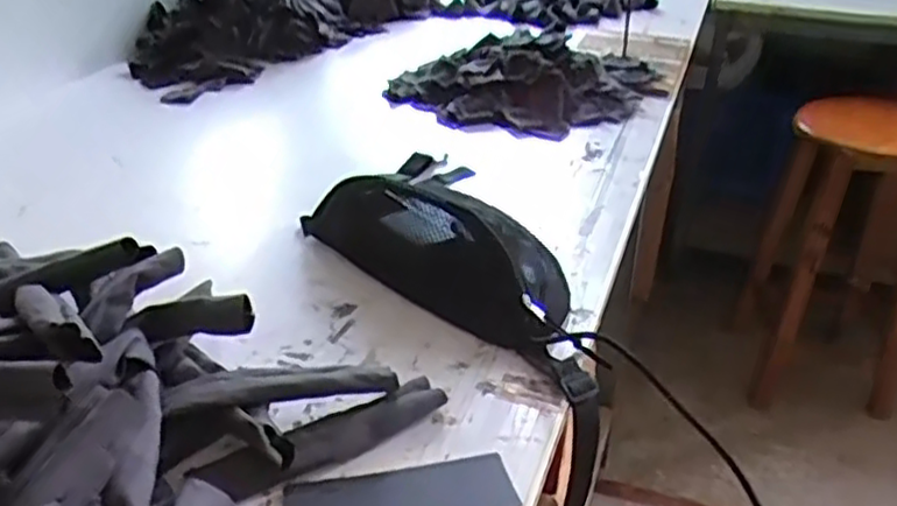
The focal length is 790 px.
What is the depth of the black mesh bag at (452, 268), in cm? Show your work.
Endpoints: (344, 179), (564, 323)
Real size ≈ 24.7 cm
Apparent size = sqrt((564 - 344)^2 + (323 - 179)^2) = 263 px
Depth = focal length * real size / apparent size = 790 * 24.7 / 263 = 74.2 cm
